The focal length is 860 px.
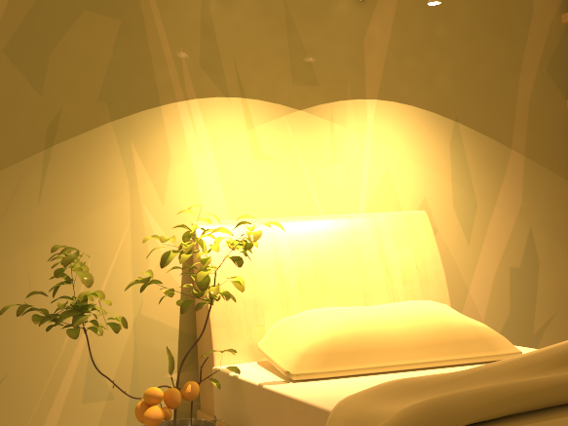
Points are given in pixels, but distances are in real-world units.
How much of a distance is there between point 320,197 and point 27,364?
4.17ft

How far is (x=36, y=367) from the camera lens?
2.97 m

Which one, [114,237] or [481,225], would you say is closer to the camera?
[114,237]

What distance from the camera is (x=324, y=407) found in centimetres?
225

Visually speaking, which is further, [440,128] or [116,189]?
[440,128]

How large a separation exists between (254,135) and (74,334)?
1116 mm

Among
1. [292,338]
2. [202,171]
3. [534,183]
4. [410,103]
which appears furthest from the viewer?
[534,183]

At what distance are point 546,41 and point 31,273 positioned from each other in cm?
251

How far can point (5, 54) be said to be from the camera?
2962 millimetres

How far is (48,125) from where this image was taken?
3.01 m

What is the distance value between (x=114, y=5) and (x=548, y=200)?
6.94ft

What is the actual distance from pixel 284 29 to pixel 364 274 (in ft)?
3.33

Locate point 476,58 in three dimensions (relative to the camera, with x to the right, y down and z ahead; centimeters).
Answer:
(85, -68, 381)

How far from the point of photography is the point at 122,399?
309cm

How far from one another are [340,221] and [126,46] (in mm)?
1060

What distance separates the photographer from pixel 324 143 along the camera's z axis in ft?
11.4

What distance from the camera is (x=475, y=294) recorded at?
148 inches

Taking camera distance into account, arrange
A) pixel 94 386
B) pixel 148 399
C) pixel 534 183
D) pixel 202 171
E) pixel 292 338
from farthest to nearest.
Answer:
pixel 534 183 → pixel 202 171 → pixel 94 386 → pixel 292 338 → pixel 148 399

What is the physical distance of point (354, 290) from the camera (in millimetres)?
3302

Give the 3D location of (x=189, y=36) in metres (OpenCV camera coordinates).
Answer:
(-0.36, -0.67, 3.25)

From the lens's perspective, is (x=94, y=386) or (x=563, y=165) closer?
(x=94, y=386)

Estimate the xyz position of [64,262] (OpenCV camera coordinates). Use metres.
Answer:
(-0.60, 0.14, 2.38)

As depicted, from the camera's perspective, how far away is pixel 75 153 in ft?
10.0
